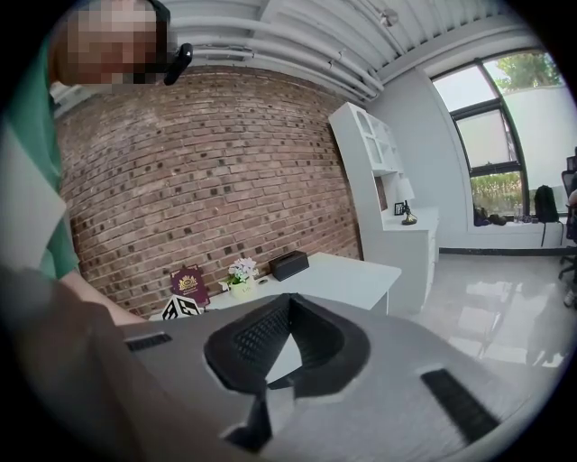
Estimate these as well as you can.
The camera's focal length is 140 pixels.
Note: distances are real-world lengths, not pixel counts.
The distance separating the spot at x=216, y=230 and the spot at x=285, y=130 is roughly 91.0 cm.
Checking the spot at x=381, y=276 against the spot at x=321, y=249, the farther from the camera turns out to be the spot at x=321, y=249.
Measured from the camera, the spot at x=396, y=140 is 150.2 cm away.
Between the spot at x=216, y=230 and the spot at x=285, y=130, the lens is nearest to the spot at x=216, y=230.
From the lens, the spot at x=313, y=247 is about 103.6 cm away.
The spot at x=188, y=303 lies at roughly 23.3 cm from the camera.
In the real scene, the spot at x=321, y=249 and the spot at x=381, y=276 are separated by 59.4 cm, point to point.
